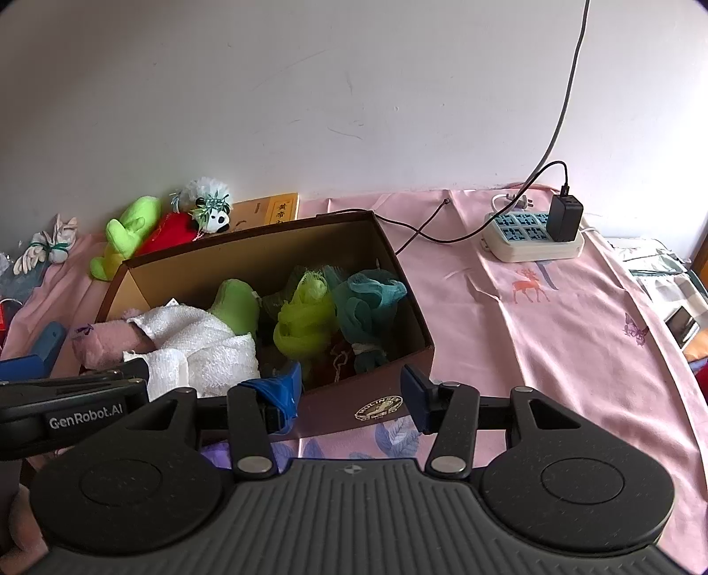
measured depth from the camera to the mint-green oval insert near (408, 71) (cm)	Not in this picture.
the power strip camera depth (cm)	46
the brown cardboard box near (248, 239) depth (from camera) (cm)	37
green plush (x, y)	(236, 304)
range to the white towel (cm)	25
